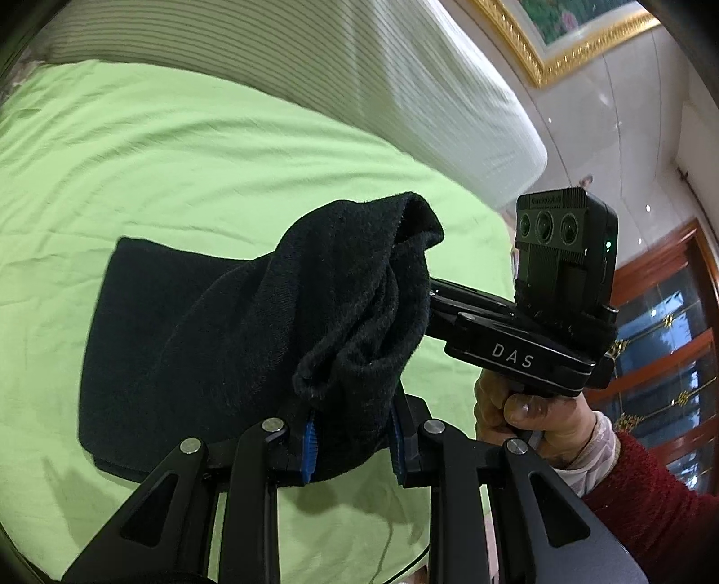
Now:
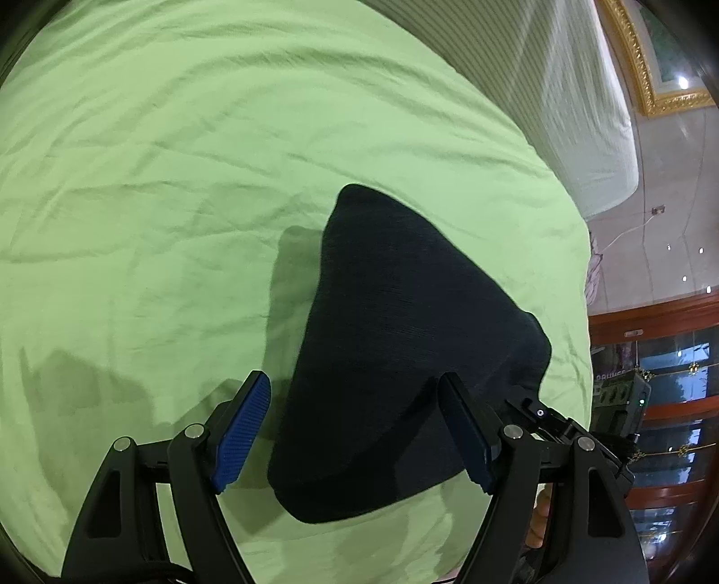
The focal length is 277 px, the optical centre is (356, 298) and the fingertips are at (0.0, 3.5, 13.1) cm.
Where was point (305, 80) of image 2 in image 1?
[144, 160]
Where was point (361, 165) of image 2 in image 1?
[182, 217]
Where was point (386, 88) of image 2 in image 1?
[213, 145]
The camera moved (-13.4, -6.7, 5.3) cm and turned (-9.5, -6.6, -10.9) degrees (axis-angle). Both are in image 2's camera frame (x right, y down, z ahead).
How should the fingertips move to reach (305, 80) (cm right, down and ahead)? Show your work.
Same point in image 1: (144, 160)
Lens distortion: too large to triangulate
Depth by eye ≈ 16.7 cm
Right of the camera ≈ -4.1 cm
Down from the camera ≈ -17.5 cm
Offset = (right, down, depth) - fingertips = (-4.1, -17.5, 16.7) - (0.0, 3.5, 13.1) = (-4.1, -21.0, 3.6) cm
Between the fingers? no
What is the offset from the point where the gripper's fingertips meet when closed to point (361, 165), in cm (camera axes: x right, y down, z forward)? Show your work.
Same point in image 1: (182, 217)
Lens distortion: too large to triangulate
Depth by eye ≈ 19.3 cm
Right of the camera ≈ 0.4 cm
Down from the camera ≈ -10.1 cm
Offset = (right, down, depth) - fingertips = (0.4, -10.1, 19.3) - (0.0, 3.5, 13.1) = (0.4, -13.6, 6.2) cm
Between the fingers? no
